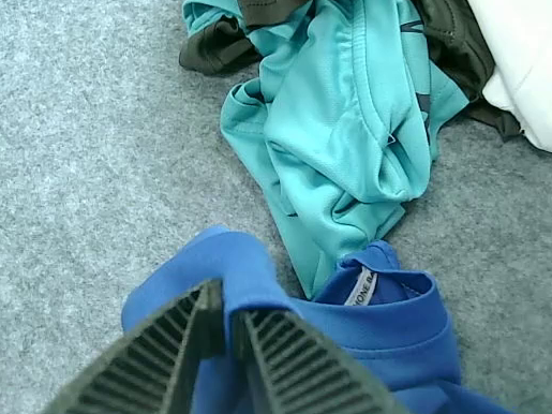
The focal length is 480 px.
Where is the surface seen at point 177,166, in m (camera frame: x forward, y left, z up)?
(0.293, 0.060, 0.025)

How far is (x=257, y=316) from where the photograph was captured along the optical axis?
0.388ft

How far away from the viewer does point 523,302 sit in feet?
0.882

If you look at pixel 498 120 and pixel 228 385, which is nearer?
pixel 228 385

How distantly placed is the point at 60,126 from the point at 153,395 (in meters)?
0.255

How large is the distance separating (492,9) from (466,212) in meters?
0.114

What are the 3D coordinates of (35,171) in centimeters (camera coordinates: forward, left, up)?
(28.8, 14.5, 2.2)

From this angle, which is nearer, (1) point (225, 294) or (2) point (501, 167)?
(1) point (225, 294)

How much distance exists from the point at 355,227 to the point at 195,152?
0.364ft

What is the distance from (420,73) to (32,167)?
0.236 m

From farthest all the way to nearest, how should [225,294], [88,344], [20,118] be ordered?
[20,118]
[88,344]
[225,294]

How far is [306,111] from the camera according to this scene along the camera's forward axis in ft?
0.894

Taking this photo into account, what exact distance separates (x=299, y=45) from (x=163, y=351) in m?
0.227

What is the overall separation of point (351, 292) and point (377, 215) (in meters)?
0.045

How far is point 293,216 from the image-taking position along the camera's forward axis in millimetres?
273

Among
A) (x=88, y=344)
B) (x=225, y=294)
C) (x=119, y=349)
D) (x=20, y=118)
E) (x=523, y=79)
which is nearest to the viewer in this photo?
(x=119, y=349)

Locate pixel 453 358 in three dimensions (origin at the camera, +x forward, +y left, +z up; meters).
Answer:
(0.208, -0.075, -0.064)

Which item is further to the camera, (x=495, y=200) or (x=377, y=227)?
(x=495, y=200)

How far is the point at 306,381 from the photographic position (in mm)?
93

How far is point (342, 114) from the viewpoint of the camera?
0.266 m

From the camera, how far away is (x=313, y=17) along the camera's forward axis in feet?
0.919

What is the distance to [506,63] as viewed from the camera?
27.7 cm

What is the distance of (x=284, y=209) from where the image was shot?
0.898ft
